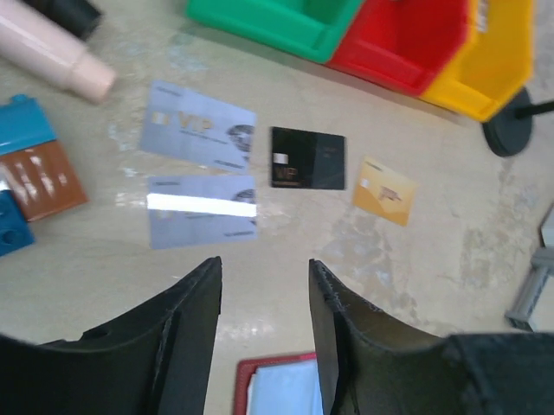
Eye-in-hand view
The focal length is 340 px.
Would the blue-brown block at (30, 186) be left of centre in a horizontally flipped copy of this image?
no
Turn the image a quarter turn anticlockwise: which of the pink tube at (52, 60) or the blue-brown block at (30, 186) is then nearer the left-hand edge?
the pink tube
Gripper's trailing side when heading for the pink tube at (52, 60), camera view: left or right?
right
